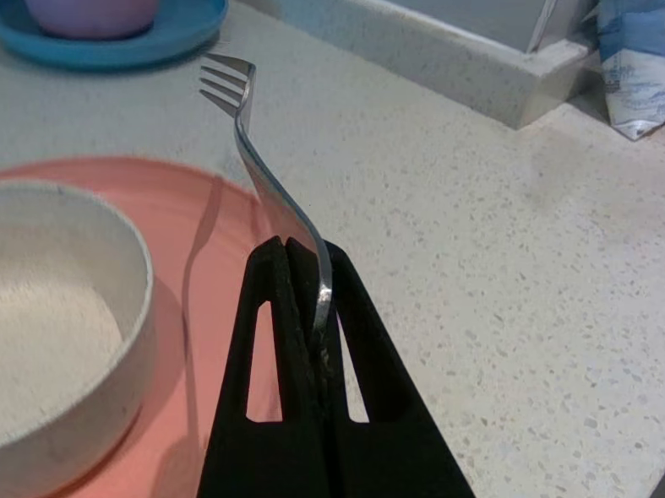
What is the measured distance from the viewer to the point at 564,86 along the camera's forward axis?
1.332 ft

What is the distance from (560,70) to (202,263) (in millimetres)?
279

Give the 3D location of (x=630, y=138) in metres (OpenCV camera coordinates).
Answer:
(0.191, -0.072, 0.391)

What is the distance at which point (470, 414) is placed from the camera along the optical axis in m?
0.209

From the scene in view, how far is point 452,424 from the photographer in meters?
0.205

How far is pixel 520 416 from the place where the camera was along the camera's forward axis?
211 mm

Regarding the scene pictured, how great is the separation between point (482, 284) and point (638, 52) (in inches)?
8.78

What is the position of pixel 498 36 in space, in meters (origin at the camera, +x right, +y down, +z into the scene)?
(0.108, -0.140, 0.390)

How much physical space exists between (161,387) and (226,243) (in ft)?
0.263

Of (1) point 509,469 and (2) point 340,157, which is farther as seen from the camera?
(2) point 340,157

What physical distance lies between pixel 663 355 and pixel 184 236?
213mm

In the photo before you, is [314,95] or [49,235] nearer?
[49,235]

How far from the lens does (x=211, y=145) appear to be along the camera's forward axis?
336mm

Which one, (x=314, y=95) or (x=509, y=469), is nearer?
(x=509, y=469)

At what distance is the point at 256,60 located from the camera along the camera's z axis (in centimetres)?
42.6

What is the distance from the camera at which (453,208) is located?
31.1cm

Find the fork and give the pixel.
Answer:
[255, 161]

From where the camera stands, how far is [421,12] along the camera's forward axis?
417 mm
